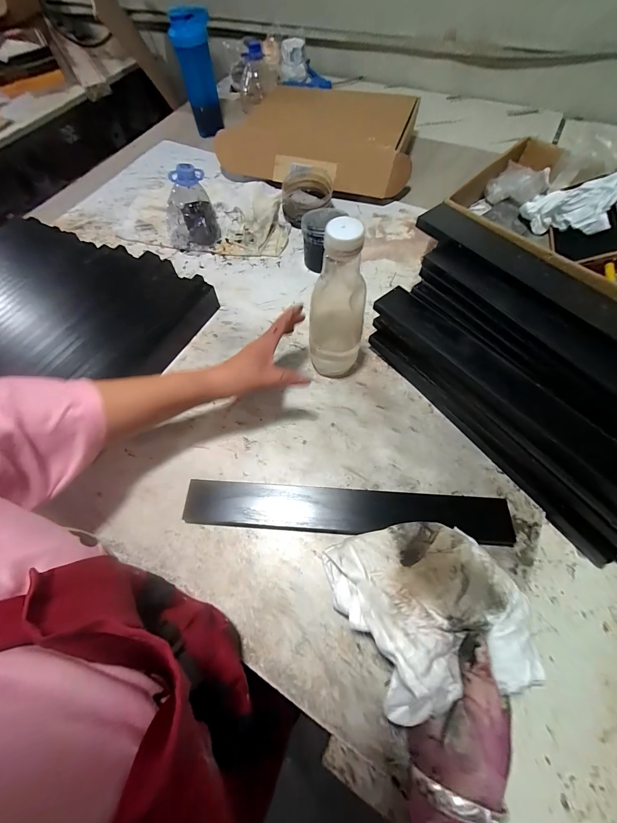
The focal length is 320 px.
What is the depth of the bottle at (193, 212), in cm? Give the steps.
Edge pixels: (180, 163), (199, 250)
Physical size ≈ 17.1 cm
Size in the image = √((199 - 180)² + (250 - 163)²) = 89 px
Depth = focal length · physical size / size in the image = 320 · 17.1 / 89 = 61.5 cm
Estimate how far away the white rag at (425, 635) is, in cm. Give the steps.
Edge pixels: (388, 528), (445, 713)
Physical size ≈ 18.8 cm
Size in the image = √((445 - 388)² + (713 - 528)²) = 194 px
Depth = focal length · physical size / size in the image = 320 · 18.8 / 194 = 31.0 cm
